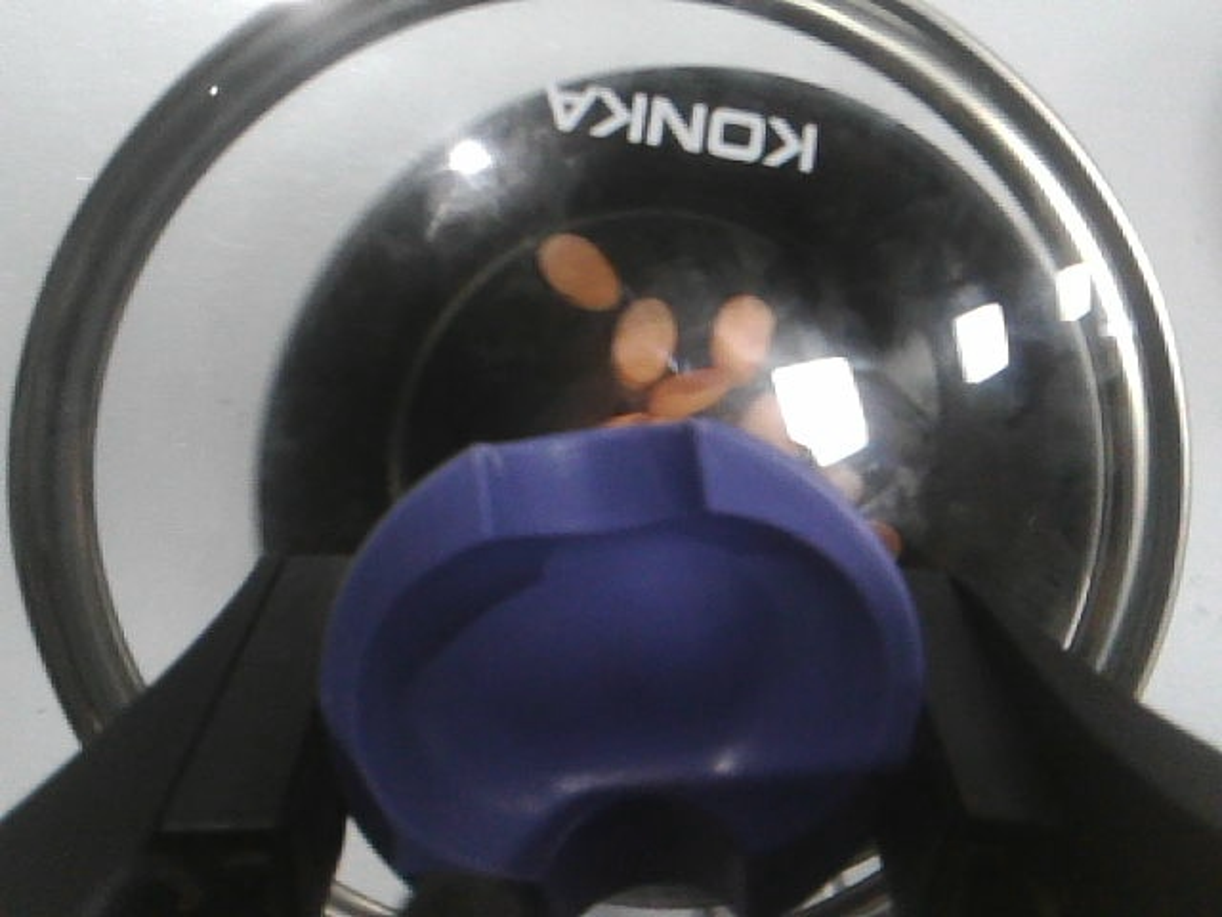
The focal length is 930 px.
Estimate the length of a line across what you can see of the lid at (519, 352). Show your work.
Real size ≈ 17.7 cm
Edges: (23, 374), (1162, 325)
Apparent size = sqrt((1162 - 23)^2 + (374 - 325)^2) = 1140 px
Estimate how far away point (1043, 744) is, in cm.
8.2
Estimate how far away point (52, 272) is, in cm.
13.5
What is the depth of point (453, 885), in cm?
6.7
